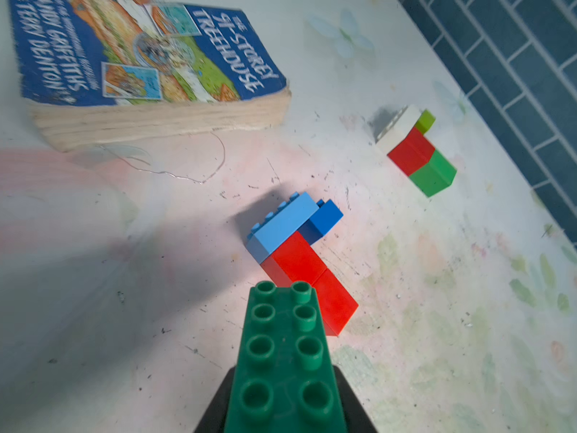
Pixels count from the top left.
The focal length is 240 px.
> Tell me how far it is between the point at column 223, row 418 and the point at column 146, row 383. (Unit: inches) Just the number.
5.0
> Tell me how far it is between the point at column 399, row 236 and the point at column 45, row 204. (Unit: inches) Just the number.
12.5
> Tell me how far it is between the point at column 170, row 97 and the point at column 541, row 166. (Unit: inches) Just the number.
25.3
> The point at column 170, row 97 vs the point at column 541, row 166: is the first one farther from the camera? Yes or no?
No.
> Distance of the point at column 236, row 47 from the lens, in inches? Just the number.
9.7
> What's the distance to the point at column 146, row 383 from the camera position, in inches? Just the number.
6.0
> what is distance of the point at column 223, row 418 to the camera
(Unit: inches) Just the number.
2.5
